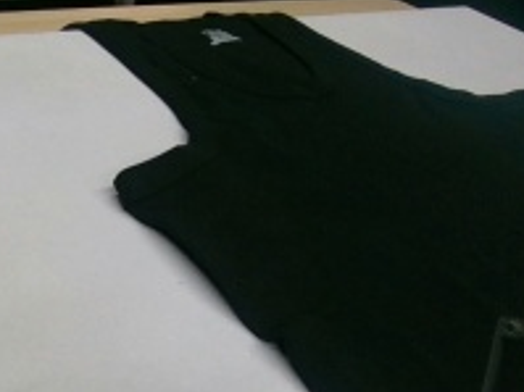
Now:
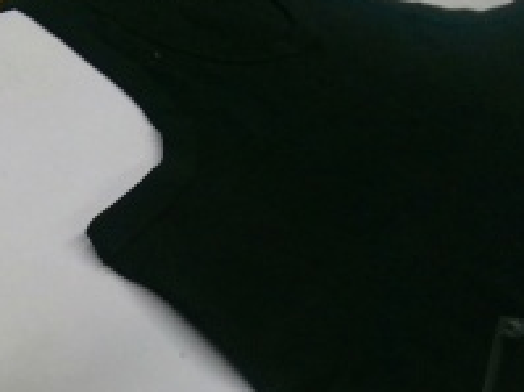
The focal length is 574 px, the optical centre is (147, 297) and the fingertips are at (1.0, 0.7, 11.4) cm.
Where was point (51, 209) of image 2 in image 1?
[85, 165]
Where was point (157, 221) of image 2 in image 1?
[174, 184]
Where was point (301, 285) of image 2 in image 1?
[289, 250]
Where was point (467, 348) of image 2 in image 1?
[427, 319]
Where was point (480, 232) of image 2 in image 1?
[451, 243]
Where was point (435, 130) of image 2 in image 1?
[424, 168]
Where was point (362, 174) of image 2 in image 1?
[354, 186]
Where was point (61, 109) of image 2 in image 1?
[106, 100]
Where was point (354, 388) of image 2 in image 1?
[323, 327]
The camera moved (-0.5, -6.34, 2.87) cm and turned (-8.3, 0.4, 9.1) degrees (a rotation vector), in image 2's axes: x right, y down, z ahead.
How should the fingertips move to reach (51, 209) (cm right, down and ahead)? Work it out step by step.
Same point in image 1: (85, 165)
Lens distortion: small
With the camera's turn undone = (85, 165) rotated by (8.3, -0.4, -9.1) degrees = (50, 87)
Shift in y = 87 - 209 = -122 px
Pixels from centre = 87 - 297 = -210 px
Depth = (focal length * move down - pixels from centre * move ahead) / shift = (574 * (-6.34) - (-210) * 2.87) / (-122) = (-3639.16 - (-602.7)) / (-122) = -3036.46 / (-122) = 24.9 cm
Right of the camera = (x - centre x) * depth / focal length = (51 - 147) * 24.9 / 574 = -4.2 cm
Down from the camera = (y - centre y) * depth / focal length = (209 - 297) * 24.9 / 574 = -3.8 cm
From the fingertips = (right, down, depth) - fingertips = (-4.2, -3.8, 24.9) - (1.0, 0.7, 11.4) = (-5.2, -4.5, 13.5) cm
Is that point where the fingertips would close? no
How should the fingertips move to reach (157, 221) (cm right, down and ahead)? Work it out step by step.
Same point in image 1: (174, 184)
Lens distortion: small
With the camera's turn undone = (174, 184) rotated by (8.3, -0.4, -9.1) degrees = (145, 92)
Shift in y = 92 - 221 = -129 px
Pixels from centre = 92 - 297 = -205 px
Depth = (focal length * move down - pixels from centre * move ahead) / shift = (574 * (-6.34) - (-205) * 2.87) / (-129) = (-3639.16 - (-588.35)) / (-129) = -3050.81 / (-129) = 23.6 cm
Right of the camera = (x - centre x) * depth / focal length = (157 - 147) * 23.6 / 574 = 0.4 cm
Down from the camera = (y - centre y) * depth / focal length = (221 - 297) * 23.6 / 574 = -3.1 cm
From the fingertips = (right, down, depth) - fingertips = (0.4, -3.1, 23.6) - (1.0, 0.7, 11.4) = (-0.6, -3.8, 12.2) cm
Is that point where the fingertips would close? no
